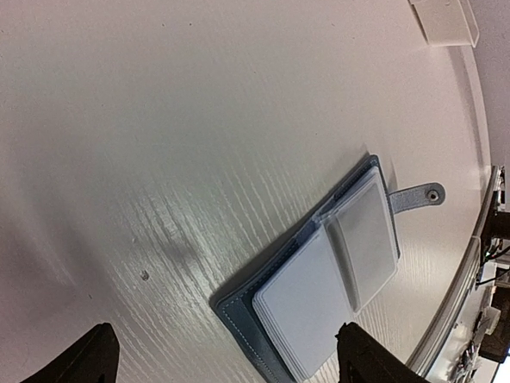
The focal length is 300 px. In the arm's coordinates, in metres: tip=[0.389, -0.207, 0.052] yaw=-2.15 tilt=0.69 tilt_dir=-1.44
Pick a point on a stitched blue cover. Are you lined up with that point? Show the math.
Stitched blue cover: at (231, 303)
Spot straight below the gripper: (174, 302)
Error right in the image ≈ 0.027 m
Error up in the image ≈ -0.003 m
Image right, in the arm's axes = (cos(yaw), sin(yaw)) = (cos(-2.15), sin(-2.15)) = (-0.547, -0.837)
Image up, in the arm's axes = (-sin(yaw), cos(yaw)) = (0.837, -0.547)
Move = error right × image right + error up × image up = 0.027 × (-0.547, -0.837) + (-0.003) × (0.837, -0.547) = (-0.017, -0.021) m
New position = tip + move = (0.389, -0.207) + (-0.017, -0.021) = (0.372, -0.228) m
Length of the move = √((-0.017)² + (-0.021)²) = 0.027 m
Lined up (within 0.02 m)? 0.027 ≥ 0.02, so no
